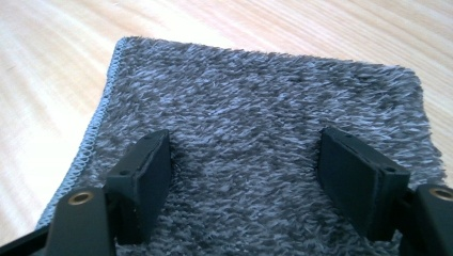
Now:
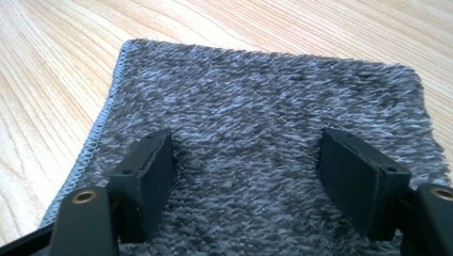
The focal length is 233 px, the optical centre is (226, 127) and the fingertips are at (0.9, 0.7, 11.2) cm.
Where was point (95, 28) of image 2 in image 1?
[69, 28]
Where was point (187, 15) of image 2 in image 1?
[165, 14]
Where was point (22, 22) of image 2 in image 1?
out of view
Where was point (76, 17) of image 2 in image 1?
[46, 17]
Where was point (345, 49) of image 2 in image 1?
[328, 51]
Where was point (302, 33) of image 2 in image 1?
[285, 34]
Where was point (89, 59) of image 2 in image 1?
[60, 63]
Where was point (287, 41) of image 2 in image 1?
[269, 42]
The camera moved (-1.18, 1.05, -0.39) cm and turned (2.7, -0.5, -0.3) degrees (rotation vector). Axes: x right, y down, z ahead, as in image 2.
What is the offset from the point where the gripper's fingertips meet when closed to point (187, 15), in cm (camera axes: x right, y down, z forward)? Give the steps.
Same point in image 1: (165, 14)
Lens distortion: small
With the camera's turn undone = (165, 14) rotated by (-2.7, 0.5, 0.3) degrees = (169, 27)
Shift in x = 169 - 187 = -18 px
Pixels from centre = 169 - 226 = -57 px
Depth = (focal length * move right - pixels from centre * move ahead) / shift = (233 * (-1.18) - (-57) * (-0.39)) / (-18) = (-274.94 - 22.23) / (-18) = -297.17 / (-18) = 16.5 cm
Right of the camera = (x - centre x) * depth / focal length = (187 - 226) * 16.5 / 233 = -2.8 cm
Down from the camera = (y - centre y) * depth / focal length = (15 - 127) * 16.5 / 233 = -7.9 cm
Offset = (right, down, depth) - fingertips = (-2.8, -7.9, 16.5) - (0.9, 0.7, 11.2) = (-3.7, -8.6, 5.3) cm
If I closed now, would that point be between the fingertips? no
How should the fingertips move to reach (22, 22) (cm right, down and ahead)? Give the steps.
Same point in image 1: out of view, so can't triangulate
Estimated depth: about 15.6 cm
Right of the camera = (x - centre x) * depth / focal length = (22 - 226) * 15.6 / 233 = -13.7 cm
Down from the camera = (y - centre y) * depth / focal length = (22 - 127) * 15.6 / 233 = -7.0 cm
Offset = (right, down, depth) - fingertips = (-13.7, -7.0, 15.6) - (0.9, 0.7, 11.2) = (-14.6, -7.7, 4.4) cm
If I closed now, would that point be between the fingertips? no
